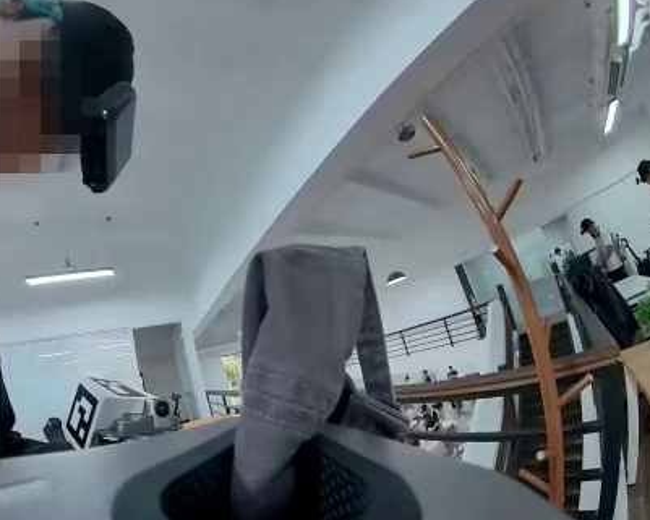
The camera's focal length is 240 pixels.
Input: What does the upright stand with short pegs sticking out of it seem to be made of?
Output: Wood
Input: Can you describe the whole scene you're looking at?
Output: I'm looking at a bright indoor space with white walls and ceiling, seen from a low, tilted angle. A grey cloth item hangs in the foreground, with a peg stand to its right and a white box with black markings to the left. Farther back there are black railings and some people, and part of a person with a blurred face is at the top left.
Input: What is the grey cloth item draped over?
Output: The back of a chair
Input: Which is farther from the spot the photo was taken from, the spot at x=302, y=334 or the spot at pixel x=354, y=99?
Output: the spot at pixel x=354, y=99
